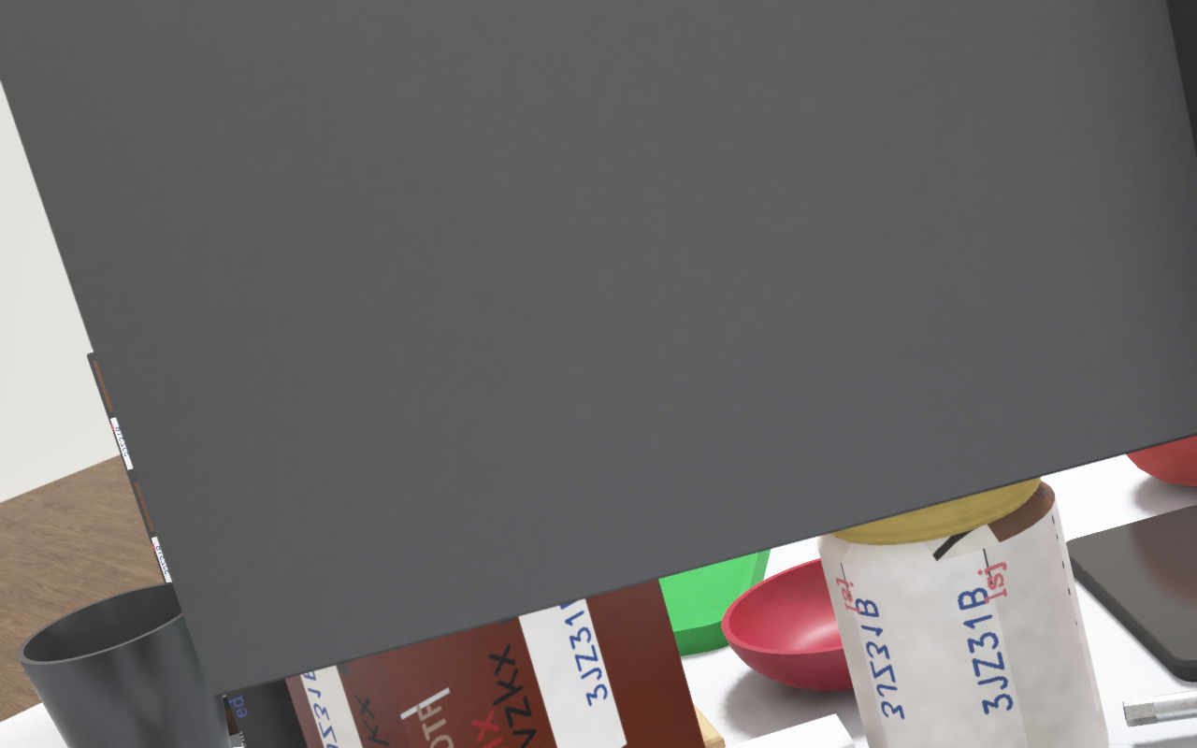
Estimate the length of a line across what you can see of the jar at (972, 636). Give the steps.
True size ≈ 7.6 cm
Opposite edges: (849, 668), (1080, 610)
Size in the image = √((1080 - 849)² + (668 - 610)²) = 238 px
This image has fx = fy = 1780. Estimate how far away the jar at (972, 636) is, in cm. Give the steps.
Depth = focal length × true size / size in the image = 1780 × 7.6 / 238 = 56.8 cm
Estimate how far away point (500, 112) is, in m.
0.405
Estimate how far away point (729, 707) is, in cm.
70.6
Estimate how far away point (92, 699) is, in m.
0.728
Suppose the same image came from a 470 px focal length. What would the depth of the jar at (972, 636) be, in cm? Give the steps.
Depth = focal length × true size / size in the image = 470 × 7.6 / 238 = 15.0 cm
